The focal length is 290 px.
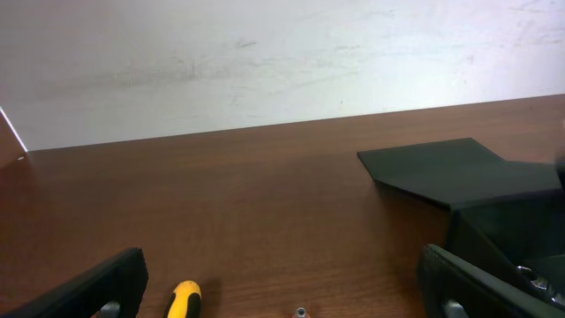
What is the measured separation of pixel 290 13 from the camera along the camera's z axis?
533mm

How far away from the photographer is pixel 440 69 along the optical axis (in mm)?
603

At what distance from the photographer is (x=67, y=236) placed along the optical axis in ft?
1.217

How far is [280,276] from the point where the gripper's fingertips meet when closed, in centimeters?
21.2

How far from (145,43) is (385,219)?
52.1 cm

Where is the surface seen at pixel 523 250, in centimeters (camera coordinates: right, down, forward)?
(22.9, 8.6, 27.1)

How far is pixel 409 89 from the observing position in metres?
0.623

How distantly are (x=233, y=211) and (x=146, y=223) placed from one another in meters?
0.118

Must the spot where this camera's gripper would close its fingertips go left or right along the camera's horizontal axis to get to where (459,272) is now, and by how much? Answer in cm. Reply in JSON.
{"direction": "right", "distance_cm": 4.7}

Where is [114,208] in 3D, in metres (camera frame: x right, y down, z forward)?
(-0.246, 0.071, 0.414)

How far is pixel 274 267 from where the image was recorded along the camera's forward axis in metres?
0.301

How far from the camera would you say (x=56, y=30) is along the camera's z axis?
51.8cm

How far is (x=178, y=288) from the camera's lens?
0.255m

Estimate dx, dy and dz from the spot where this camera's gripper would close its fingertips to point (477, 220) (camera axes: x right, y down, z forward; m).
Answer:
(0.169, 0.019, 0.152)

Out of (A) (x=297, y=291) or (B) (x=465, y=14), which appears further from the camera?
(B) (x=465, y=14)

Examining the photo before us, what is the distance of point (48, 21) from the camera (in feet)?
1.675

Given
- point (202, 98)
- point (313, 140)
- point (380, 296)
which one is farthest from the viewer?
point (202, 98)

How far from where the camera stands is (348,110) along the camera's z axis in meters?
0.638

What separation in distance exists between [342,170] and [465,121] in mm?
310

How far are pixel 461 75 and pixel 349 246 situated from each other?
1.678ft

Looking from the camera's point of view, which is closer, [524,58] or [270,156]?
[270,156]

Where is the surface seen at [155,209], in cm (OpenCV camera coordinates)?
(-18.1, 7.1, 40.5)

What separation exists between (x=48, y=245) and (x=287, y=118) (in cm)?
45.8

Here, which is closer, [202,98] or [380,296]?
[380,296]

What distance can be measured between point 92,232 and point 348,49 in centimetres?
53.3

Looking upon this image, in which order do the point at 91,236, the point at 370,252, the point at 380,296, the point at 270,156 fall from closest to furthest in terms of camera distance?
1. the point at 380,296
2. the point at 370,252
3. the point at 91,236
4. the point at 270,156

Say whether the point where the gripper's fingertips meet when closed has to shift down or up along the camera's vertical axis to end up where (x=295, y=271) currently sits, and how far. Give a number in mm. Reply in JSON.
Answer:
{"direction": "down", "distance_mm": 81}
